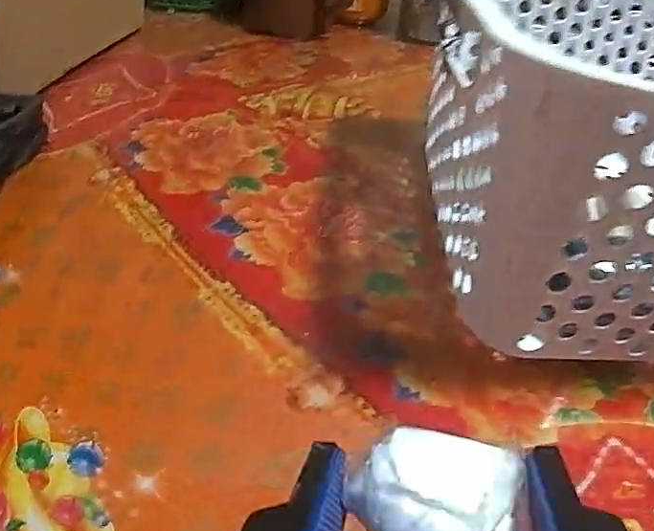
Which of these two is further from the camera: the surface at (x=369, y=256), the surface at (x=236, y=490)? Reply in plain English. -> As for the surface at (x=369, y=256) and the surface at (x=236, y=490), the farther away is the surface at (x=369, y=256).
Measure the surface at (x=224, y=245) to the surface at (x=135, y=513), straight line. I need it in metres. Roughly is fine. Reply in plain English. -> The 3D distance between the surface at (x=224, y=245) and the surface at (x=135, y=513) comes to 0.13 m.
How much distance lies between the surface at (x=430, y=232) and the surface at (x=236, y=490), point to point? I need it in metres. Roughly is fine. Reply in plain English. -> Measured in 3D, the distance from the surface at (x=430, y=232) to the surface at (x=236, y=490) is 0.16 m.
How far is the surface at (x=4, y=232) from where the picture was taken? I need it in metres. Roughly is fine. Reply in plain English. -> The z-distance from the camera to the surface at (x=4, y=232) is 0.27 m.
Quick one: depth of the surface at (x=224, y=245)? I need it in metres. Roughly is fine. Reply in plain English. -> The surface at (x=224, y=245) appears at a camera distance of 0.27 m.
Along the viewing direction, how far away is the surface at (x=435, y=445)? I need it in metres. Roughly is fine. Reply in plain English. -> Measured from the camera, the surface at (x=435, y=445) is 0.11 m away.
